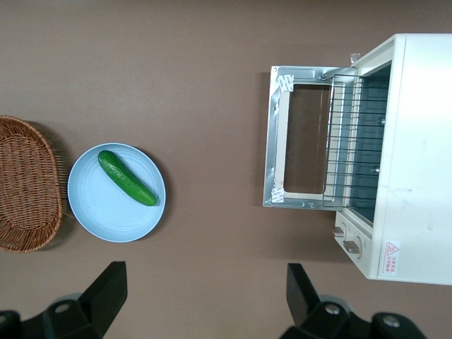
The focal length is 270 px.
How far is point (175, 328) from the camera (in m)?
0.665
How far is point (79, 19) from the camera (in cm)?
58.5
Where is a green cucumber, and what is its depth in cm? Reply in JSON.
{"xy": [126, 179], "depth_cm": 57.9}
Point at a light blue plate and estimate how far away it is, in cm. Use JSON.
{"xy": [88, 211], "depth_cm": 62.2}
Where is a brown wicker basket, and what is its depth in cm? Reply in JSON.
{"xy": [25, 186], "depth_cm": 62.7}
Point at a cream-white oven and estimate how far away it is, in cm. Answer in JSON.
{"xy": [417, 141], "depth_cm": 37.6}
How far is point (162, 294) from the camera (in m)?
0.656
